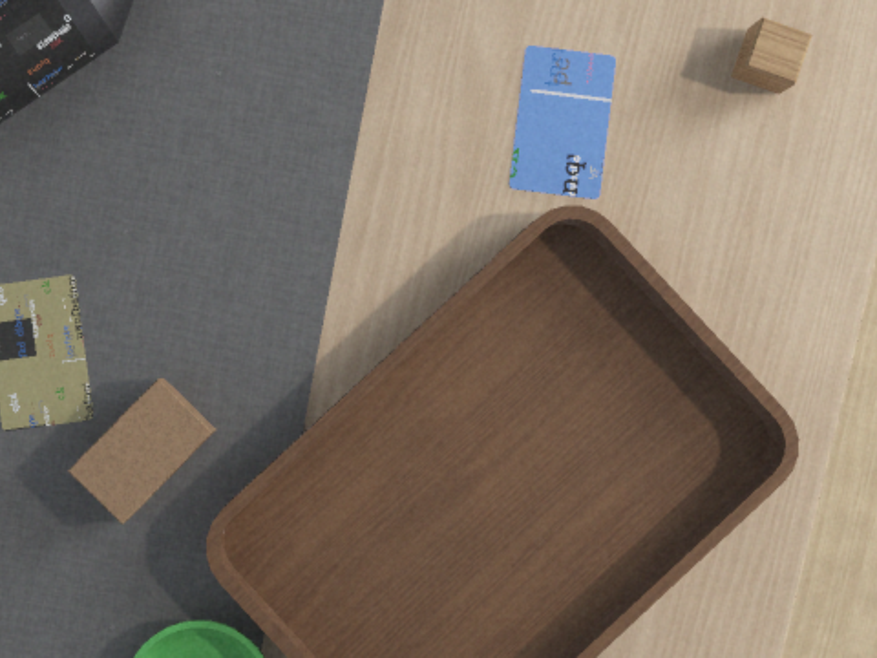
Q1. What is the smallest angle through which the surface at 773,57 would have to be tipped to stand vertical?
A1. around 90 degrees

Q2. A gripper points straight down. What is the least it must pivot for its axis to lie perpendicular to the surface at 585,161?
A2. around 0 degrees

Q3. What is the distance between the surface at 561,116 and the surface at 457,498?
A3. around 23.4 cm

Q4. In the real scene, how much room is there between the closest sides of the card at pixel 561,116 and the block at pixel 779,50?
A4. around 6.8 cm

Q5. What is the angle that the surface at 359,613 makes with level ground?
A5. around 0 degrees

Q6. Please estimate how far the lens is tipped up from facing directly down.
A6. around 5 degrees

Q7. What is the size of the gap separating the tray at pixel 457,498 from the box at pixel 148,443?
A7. around 3.4 cm

